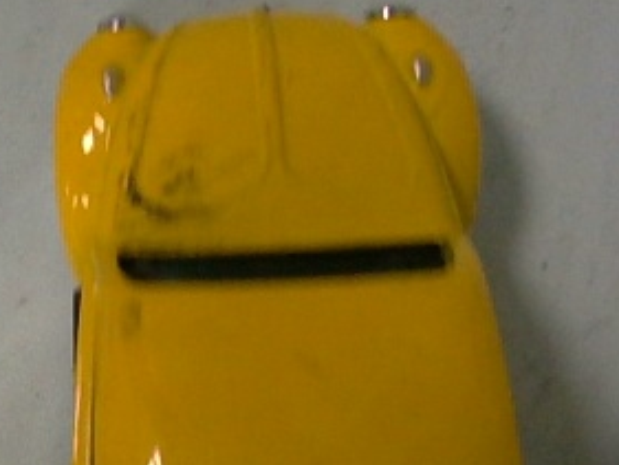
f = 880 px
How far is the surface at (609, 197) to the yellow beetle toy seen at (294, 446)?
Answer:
Roughly 66 mm
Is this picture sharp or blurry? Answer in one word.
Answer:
Blurry
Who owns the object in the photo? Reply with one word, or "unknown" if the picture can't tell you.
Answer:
Unknown
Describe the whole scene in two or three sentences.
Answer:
A yellow toy car with a rounded, Beetle-like shape is seen from above on a plain grey surface. A narrow dark band crosses it below the hood, and there are dark smudges on the hood. Its lower end is cut off by the bottom of the picture.
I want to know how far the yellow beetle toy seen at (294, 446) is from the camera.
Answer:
Roughly 78 mm
